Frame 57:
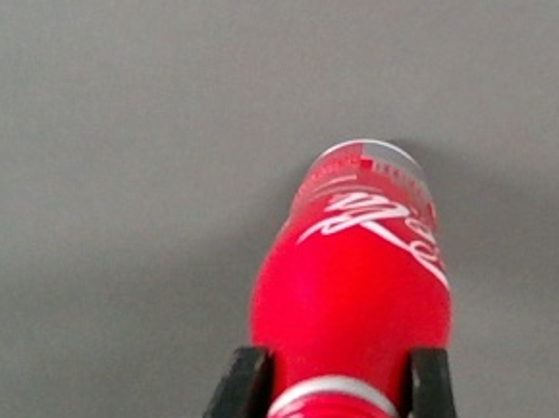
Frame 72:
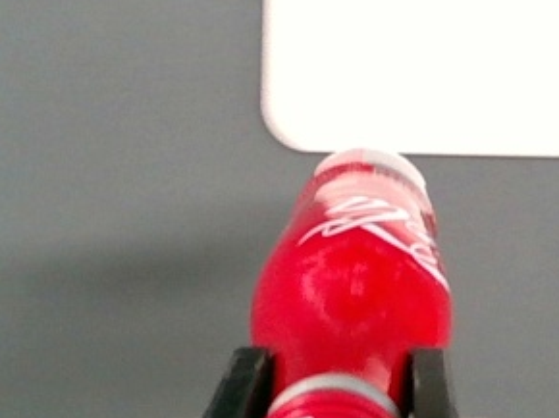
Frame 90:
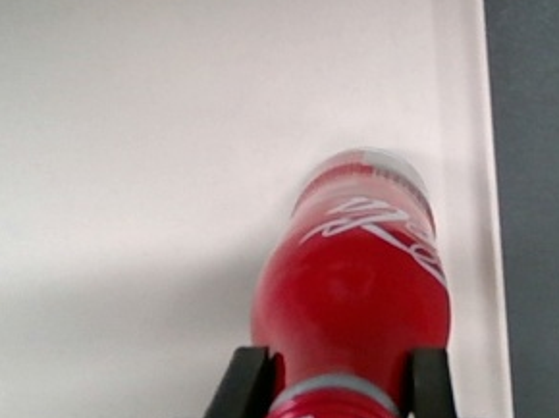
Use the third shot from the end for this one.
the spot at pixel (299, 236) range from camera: 19.2 cm
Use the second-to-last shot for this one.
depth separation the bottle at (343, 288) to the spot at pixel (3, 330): 40.3 cm
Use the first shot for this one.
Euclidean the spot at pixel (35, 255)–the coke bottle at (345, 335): 22.1 cm
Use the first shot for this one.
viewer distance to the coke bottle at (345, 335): 15.2 cm
